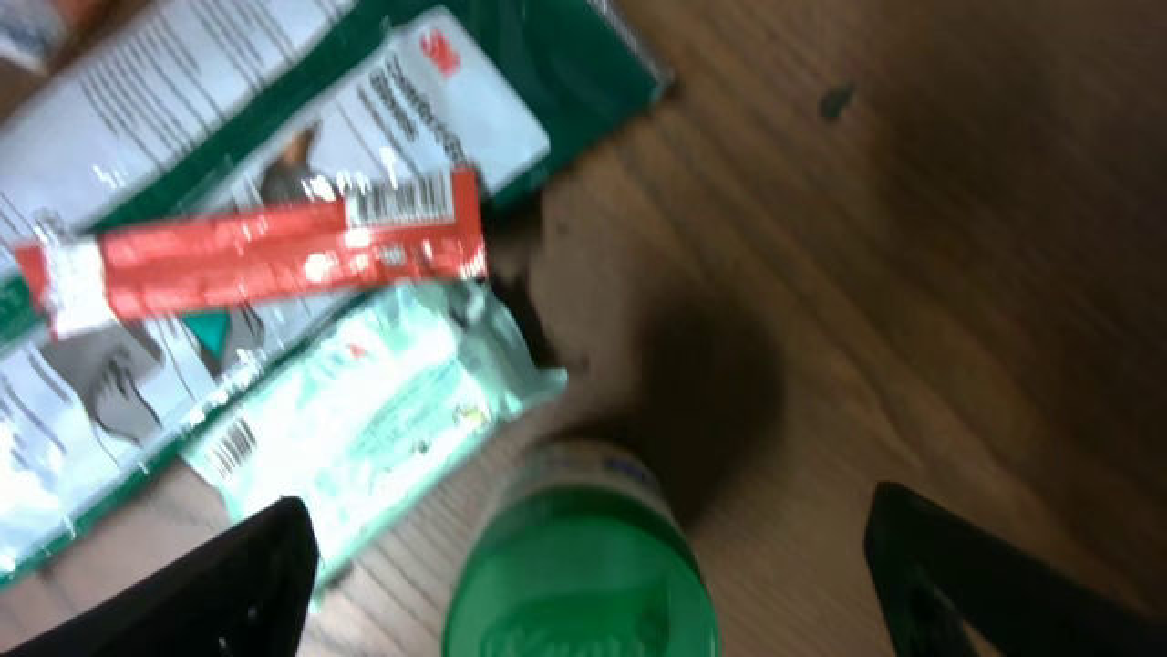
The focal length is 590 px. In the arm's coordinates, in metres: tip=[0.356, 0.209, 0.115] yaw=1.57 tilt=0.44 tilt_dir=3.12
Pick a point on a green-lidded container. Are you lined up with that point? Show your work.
Green-lidded container: pixel (580, 584)
Spot straight below the gripper: (576, 424)
Gap right in the picture ≈ 0.002 m
Gap up in the picture ≈ -0.024 m
Picture right, in the arm's axes = (cos(yaw), sin(yaw)) = (cos(1.57), sin(1.57)) = (0.001, 1.000)
Picture up, in the arm's axes = (-sin(yaw), cos(yaw)) = (-1.000, 0.001)
Move = gap right × picture right + gap up × picture up = 0.002 × (0.001, 1.000) + (-0.024) × (-1.000, 0.001) = (0.024, 0.002) m
New position = tip + move = (0.356, 0.209) + (0.024, 0.002) = (0.380, 0.211) m
Distance to move = √(0.024² + 0.002²) = 0.024 m
Lined up (within 0.02 m)? 0.024 ≥ 0.02, so no
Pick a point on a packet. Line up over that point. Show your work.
Packet: pixel (358, 426)
Spot straight below the gripper: (576, 424)
Gap right in the picture ≈ -0.071 m
Gap up in the picture ≈ 0.002 m
Picture right, in the arm's axes = (cos(yaw), sin(yaw)) = (cos(1.57), sin(1.57)) = (0.001, 1.000)
Picture up, in the arm's axes = (-sin(yaw), cos(yaw)) = (-1.000, 0.001)
Move = gap right × picture right + gap up × picture up = -0.071 × (0.001, 1.000) + 0.002 × (-1.000, 0.001) = (-0.002, -0.071) m
New position = tip + move = (0.356, 0.209) + (-0.002, -0.071) = (0.354, 0.138) m
Distance to move = √((-0.002)² + (-0.071)²) = 0.071 m
Lined up before the move (within 0.02 m)? 0.071 ≥ 0.02, so no
